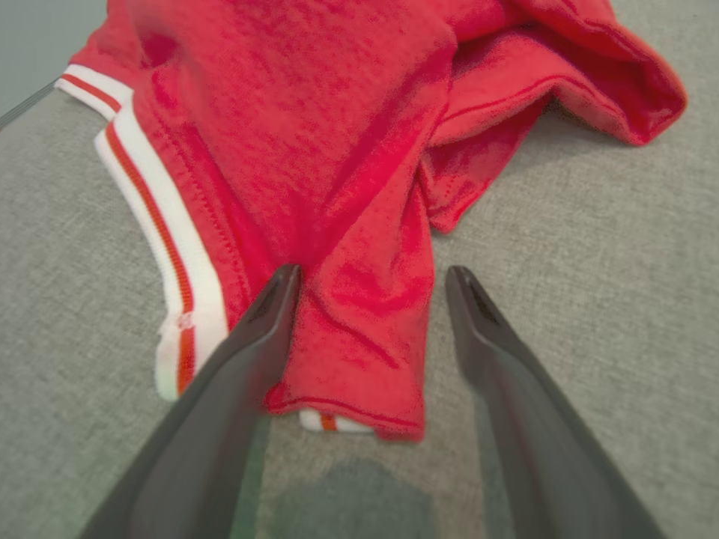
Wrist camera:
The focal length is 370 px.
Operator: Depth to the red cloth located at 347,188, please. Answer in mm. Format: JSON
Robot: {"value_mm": 91}
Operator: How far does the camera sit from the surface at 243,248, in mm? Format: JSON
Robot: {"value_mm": 100}
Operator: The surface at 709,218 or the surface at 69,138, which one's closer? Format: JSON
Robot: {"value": "surface at 709,218"}
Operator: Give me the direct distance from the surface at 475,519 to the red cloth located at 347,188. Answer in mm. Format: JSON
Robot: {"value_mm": 78}
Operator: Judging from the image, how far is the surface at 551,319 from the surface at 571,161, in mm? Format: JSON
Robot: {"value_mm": 57}
